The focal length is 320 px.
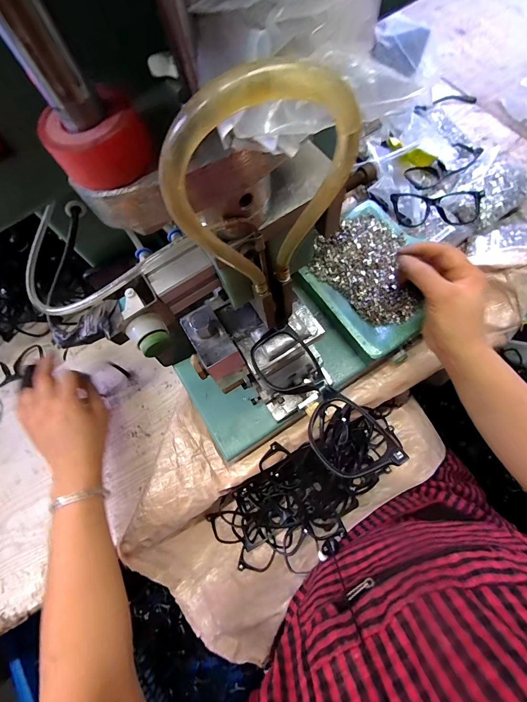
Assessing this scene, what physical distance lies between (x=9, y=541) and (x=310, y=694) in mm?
419

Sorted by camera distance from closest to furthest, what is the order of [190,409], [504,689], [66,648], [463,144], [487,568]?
1. [504,689]
2. [487,568]
3. [66,648]
4. [190,409]
5. [463,144]

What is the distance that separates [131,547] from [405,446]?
417 millimetres

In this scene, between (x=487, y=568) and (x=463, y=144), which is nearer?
(x=487, y=568)

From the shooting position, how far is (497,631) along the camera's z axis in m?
0.187

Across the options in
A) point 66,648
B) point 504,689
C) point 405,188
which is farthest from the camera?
point 405,188

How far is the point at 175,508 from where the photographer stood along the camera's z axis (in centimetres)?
40.2

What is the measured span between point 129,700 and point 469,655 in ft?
0.936

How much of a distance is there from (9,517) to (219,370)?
1.324 ft

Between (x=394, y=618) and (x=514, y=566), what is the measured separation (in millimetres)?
98

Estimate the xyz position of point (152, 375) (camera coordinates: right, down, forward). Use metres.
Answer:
(-0.167, 0.036, 0.474)

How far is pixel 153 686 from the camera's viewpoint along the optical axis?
2.916 ft

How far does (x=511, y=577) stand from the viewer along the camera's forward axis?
22.3 centimetres

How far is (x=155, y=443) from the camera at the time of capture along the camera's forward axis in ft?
1.456

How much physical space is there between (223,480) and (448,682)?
282 millimetres

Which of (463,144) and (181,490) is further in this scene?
(463,144)

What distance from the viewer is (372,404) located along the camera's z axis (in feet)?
1.408

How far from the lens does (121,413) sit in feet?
1.516

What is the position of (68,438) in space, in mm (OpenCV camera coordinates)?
(-218, 98, 354)

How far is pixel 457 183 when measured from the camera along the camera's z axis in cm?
52.2

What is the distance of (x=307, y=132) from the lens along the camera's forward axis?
0.102 meters

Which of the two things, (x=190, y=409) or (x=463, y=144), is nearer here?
(x=190, y=409)

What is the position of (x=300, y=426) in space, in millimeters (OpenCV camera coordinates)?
(49, 100, 421)
